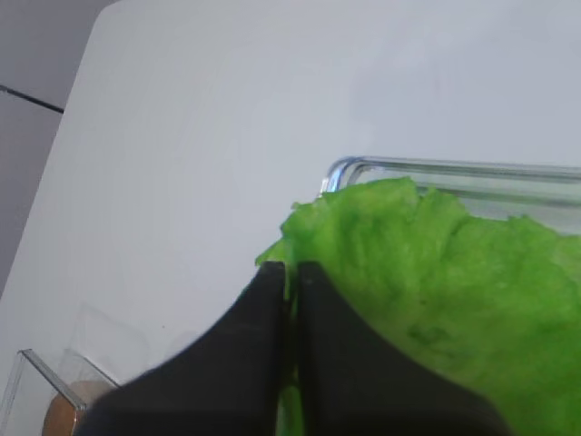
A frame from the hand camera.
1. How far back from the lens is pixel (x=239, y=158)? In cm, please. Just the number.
32.9
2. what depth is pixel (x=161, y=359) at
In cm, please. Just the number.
32.8
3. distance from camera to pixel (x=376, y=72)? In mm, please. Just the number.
259
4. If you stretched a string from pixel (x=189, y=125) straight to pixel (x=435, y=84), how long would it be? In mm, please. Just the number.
230
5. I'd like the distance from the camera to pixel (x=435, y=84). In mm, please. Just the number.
230
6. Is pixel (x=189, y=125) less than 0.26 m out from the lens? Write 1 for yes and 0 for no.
0
